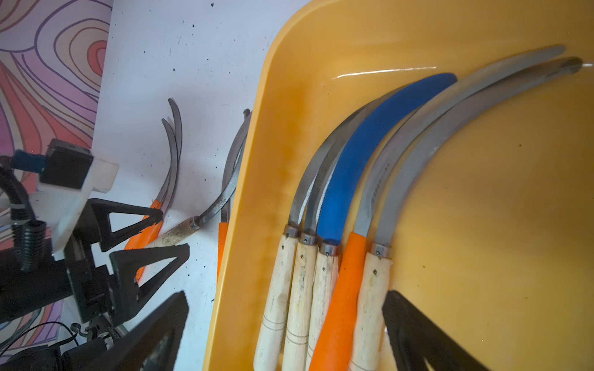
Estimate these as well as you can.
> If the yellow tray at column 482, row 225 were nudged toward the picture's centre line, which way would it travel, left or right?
left
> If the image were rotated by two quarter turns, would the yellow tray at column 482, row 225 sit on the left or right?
left
